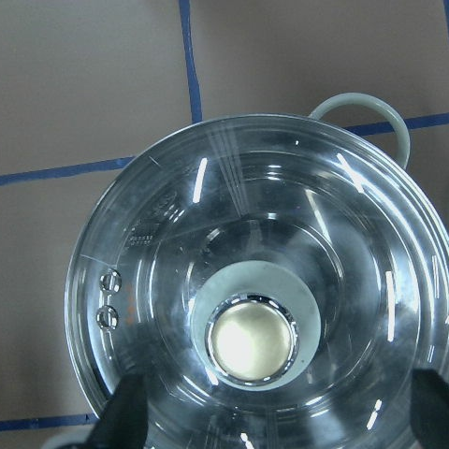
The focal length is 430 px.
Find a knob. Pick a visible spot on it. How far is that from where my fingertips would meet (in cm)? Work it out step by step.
Where the fingertips would meet: at (276, 384), depth ≈ 16.0 cm
Knob: at (253, 342), depth ≈ 20.0 cm
Ahead = object depth − fingertip depth = 20.0 − 16.0 = 4.0 cm
Right of the fingertips ≈ -0.8 cm
Down from the fingertips ≈ -0.4 cm
Straight-line distance = √(ahead² + right² + down²) = √(4.0² + (-0.8)² + (-0.4)²) = 4.1 cm
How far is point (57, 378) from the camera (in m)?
0.407
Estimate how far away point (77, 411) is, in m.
0.407
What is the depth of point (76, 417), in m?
0.408
